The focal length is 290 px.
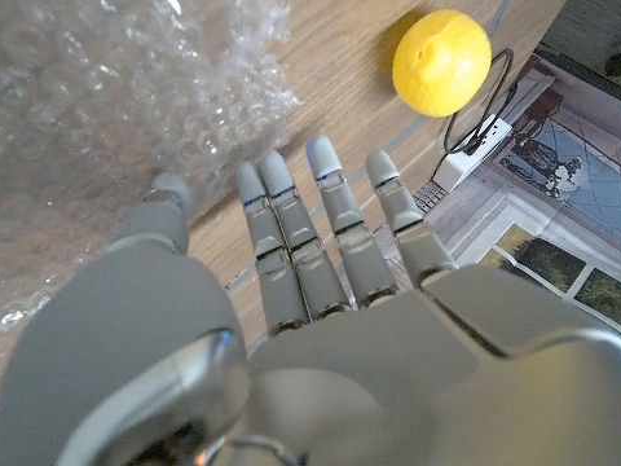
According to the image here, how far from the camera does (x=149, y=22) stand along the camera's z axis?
0.097m

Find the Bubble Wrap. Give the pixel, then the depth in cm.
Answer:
(49, 144), 10.0 cm

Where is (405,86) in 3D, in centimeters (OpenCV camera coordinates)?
(6.4, -9.1, 20.0)

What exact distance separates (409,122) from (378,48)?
13.9cm

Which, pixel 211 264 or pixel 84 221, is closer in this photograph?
pixel 84 221

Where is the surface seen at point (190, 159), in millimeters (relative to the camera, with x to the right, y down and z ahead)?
(-62, -34, 147)

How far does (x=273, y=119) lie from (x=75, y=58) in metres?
0.097

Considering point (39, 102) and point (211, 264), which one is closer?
point (39, 102)

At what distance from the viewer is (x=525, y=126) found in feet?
2.020

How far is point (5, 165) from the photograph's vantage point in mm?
94

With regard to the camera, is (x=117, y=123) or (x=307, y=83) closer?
(x=117, y=123)

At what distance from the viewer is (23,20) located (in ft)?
0.253

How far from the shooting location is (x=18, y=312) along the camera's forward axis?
0.441ft

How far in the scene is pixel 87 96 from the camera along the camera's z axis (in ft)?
0.323

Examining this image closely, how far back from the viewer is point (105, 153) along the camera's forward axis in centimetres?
11.5

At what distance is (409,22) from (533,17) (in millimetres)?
301

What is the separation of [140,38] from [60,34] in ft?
0.074

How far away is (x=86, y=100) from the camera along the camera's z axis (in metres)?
0.099
